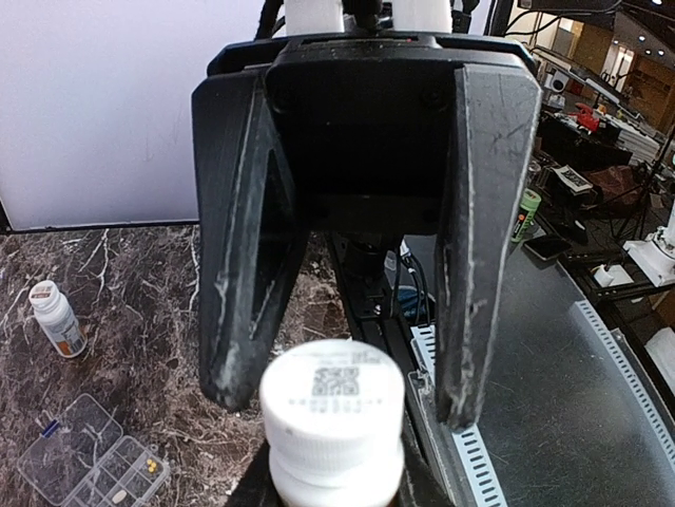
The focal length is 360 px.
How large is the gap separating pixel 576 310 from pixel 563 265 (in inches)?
5.21

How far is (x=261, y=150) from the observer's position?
0.08 metres

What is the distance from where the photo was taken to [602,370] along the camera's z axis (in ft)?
1.54

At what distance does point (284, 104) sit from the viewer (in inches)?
3.67

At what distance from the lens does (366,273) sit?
1.792 ft

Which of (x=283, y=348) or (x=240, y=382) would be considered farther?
(x=283, y=348)

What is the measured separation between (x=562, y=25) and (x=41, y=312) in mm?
4943

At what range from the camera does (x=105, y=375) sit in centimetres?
38.5

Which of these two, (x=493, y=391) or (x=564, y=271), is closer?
(x=493, y=391)

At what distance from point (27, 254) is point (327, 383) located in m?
0.72

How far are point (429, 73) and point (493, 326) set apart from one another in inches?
2.45

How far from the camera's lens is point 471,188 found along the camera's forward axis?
0.217 feet

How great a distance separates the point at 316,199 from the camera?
125mm

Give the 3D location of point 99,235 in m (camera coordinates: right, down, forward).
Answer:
(-0.423, -0.037, 0.577)

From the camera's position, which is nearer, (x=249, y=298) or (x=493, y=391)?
(x=249, y=298)

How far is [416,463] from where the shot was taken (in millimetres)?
72

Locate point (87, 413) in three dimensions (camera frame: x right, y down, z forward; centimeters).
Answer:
(-29.2, 19.1, 34.1)

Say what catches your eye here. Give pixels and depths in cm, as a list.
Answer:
- cap (332,393): 5.9 cm
